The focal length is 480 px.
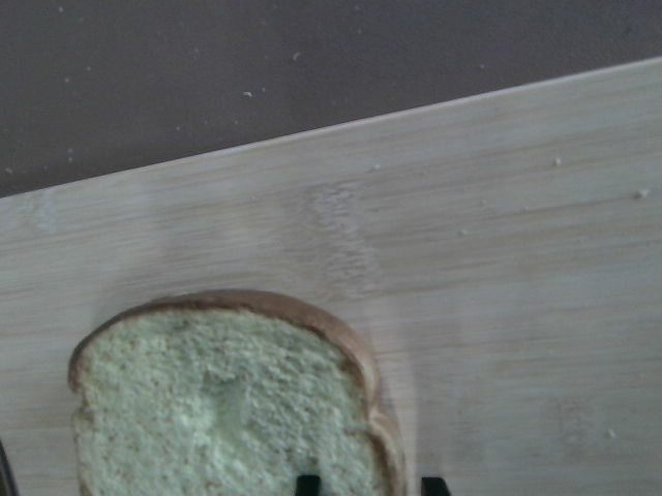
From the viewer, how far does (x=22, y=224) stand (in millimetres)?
179

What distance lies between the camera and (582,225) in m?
0.14

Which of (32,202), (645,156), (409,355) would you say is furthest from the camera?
(32,202)

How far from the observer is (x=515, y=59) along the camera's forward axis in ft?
0.49

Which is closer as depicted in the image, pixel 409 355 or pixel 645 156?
pixel 645 156

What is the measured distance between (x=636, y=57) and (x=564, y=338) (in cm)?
8.7

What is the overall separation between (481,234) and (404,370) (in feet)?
0.17

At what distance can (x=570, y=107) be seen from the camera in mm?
135

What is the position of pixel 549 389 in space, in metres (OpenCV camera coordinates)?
(0.067, 0.044, 0.147)

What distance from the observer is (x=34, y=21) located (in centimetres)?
18.3

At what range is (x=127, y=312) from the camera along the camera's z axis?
0.16m

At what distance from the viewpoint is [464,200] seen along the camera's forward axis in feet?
0.47

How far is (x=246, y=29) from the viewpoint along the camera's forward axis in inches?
6.54

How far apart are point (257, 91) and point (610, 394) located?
150mm

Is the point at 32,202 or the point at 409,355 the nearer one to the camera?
the point at 409,355

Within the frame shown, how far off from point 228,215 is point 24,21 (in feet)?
0.38

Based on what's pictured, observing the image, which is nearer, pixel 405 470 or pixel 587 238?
pixel 587 238

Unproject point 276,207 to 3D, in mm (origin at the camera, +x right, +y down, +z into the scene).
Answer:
(-18, -13, 157)

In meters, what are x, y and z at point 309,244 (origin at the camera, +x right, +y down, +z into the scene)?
(-0.007, -0.001, 0.157)

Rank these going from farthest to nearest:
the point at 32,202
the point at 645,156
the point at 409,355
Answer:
the point at 32,202, the point at 409,355, the point at 645,156

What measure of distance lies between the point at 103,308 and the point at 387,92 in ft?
0.42

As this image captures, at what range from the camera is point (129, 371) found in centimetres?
16.0
